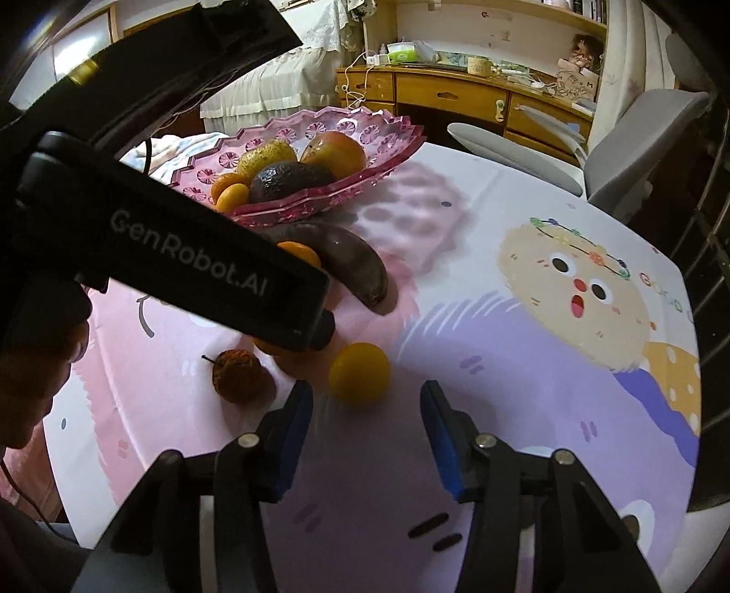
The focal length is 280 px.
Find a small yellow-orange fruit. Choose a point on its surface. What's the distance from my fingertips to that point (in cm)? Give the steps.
Where the fingertips would meet: pixel (368, 391), depth: about 12.9 cm
Small yellow-orange fruit: pixel (361, 374), depth: about 13.4 cm
Ahead = object depth - fingertip depth = 13.4 - 12.9 = 0.5 cm
Right of the fingertips: about -0.4 cm
Down from the fingertips: about -0.7 cm
Straight-line distance = sqrt(ahead^2 + right^2 + down^2) = sqrt(0.5^2 + (-0.4)^2 + (-0.7)^2) = 0.9 cm
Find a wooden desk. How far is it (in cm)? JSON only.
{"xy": [456, 91], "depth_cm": 77.9}
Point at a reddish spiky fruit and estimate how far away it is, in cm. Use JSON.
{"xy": [237, 377], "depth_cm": 14.2}
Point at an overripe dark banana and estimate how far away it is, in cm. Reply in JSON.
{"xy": [351, 265], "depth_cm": 18.5}
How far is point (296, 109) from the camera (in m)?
1.17
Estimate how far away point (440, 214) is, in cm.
25.0
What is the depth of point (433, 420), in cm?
9.7
